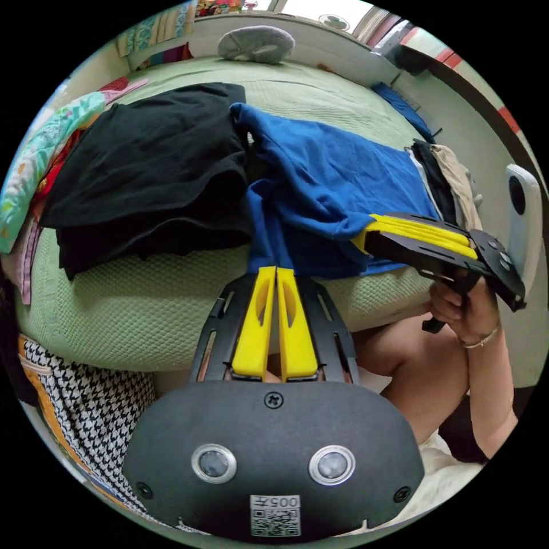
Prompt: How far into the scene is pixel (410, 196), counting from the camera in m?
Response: 0.318

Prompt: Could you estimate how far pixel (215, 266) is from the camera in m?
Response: 0.221

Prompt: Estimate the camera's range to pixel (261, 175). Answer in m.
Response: 0.226

